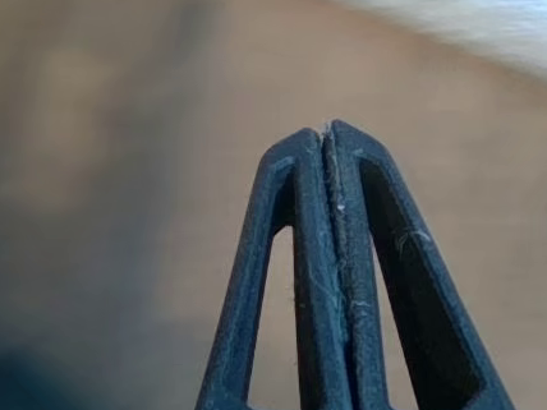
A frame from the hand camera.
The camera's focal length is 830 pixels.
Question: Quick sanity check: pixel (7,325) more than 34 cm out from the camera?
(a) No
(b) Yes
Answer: b

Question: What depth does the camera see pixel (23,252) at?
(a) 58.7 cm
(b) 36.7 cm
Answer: a

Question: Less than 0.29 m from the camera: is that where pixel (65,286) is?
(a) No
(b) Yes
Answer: a

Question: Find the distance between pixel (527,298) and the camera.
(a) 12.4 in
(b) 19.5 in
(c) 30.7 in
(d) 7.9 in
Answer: b

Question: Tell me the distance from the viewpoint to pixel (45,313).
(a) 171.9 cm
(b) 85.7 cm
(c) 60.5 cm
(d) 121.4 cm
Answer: c

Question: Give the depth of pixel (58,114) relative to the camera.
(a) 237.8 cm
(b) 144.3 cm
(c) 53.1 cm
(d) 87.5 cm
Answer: c

